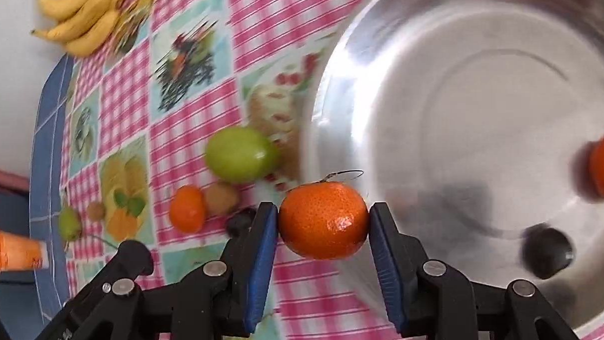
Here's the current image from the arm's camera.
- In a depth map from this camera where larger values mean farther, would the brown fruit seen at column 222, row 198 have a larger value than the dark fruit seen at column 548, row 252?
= yes
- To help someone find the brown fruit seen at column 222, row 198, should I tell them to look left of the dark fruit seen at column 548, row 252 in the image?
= yes
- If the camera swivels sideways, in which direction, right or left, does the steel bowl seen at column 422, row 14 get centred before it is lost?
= right
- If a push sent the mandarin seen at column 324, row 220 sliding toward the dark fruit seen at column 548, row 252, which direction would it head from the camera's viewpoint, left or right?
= right
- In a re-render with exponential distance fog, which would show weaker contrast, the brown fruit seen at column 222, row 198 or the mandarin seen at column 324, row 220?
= the brown fruit
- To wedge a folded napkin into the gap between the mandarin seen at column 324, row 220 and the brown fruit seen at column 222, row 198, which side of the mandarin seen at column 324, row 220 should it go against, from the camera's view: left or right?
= left
